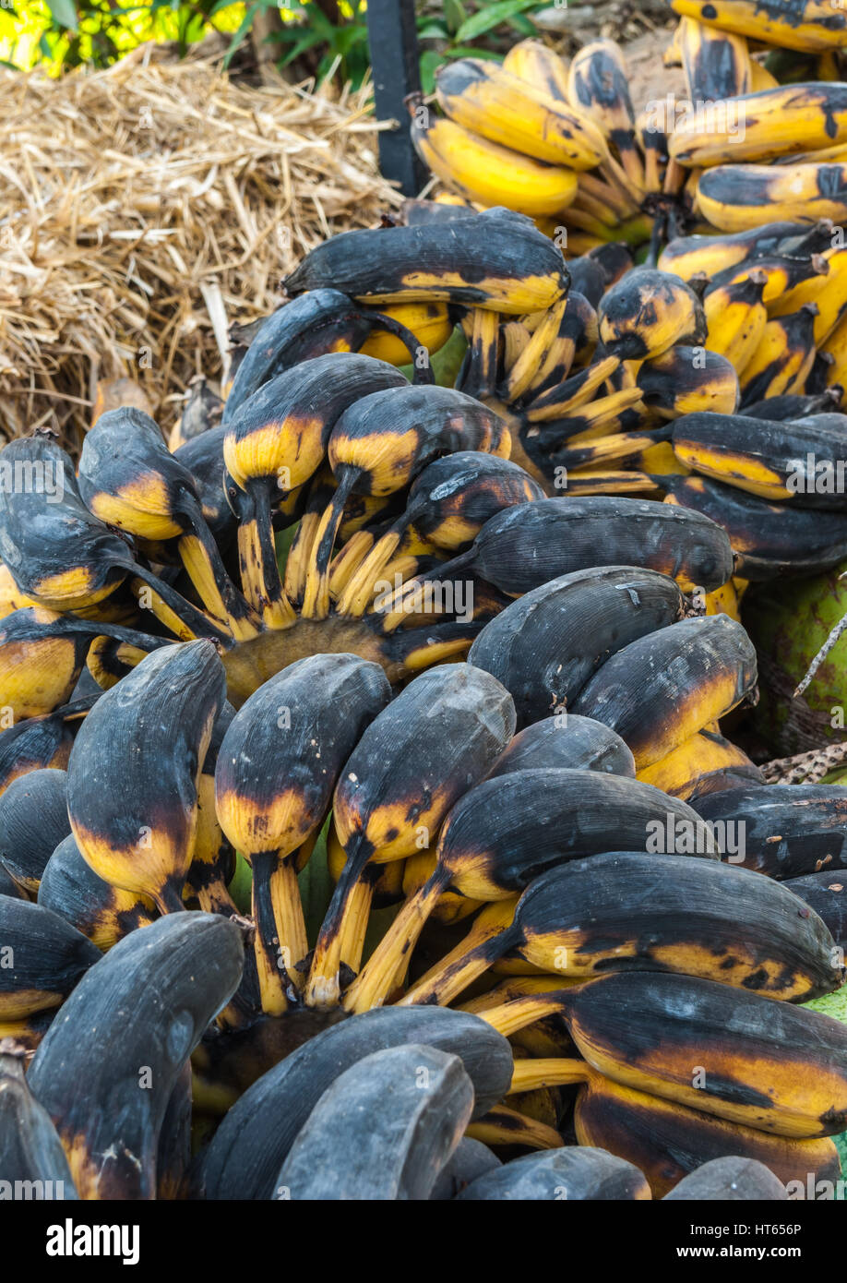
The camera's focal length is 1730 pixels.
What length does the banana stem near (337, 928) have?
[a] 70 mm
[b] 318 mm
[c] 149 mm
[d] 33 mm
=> [a]
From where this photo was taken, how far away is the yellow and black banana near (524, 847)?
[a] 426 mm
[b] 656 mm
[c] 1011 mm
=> [b]
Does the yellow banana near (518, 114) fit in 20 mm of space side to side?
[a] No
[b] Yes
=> [a]
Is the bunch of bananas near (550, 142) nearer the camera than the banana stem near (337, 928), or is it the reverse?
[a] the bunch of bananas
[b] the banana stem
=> [b]
